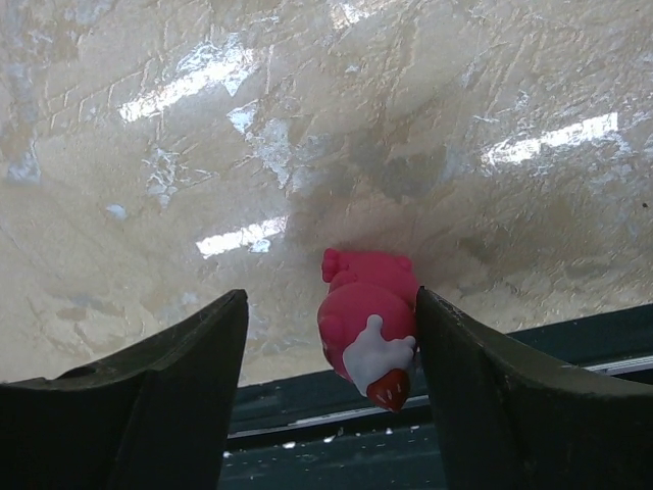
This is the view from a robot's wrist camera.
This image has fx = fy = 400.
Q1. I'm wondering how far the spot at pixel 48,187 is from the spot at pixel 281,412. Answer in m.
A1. 0.161

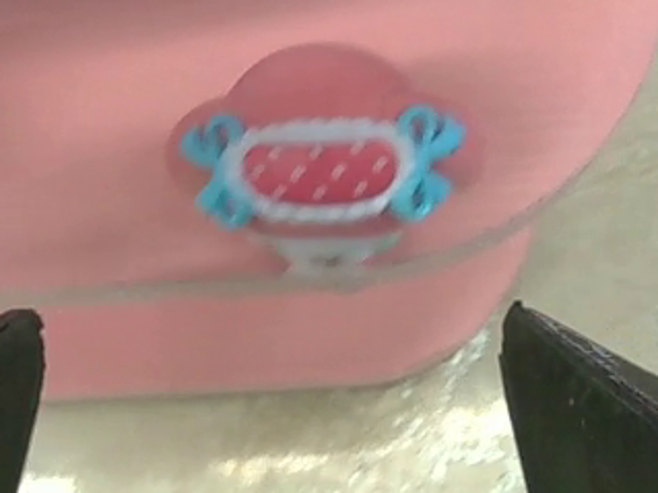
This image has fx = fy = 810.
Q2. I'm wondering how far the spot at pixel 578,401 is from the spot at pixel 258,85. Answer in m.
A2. 0.073

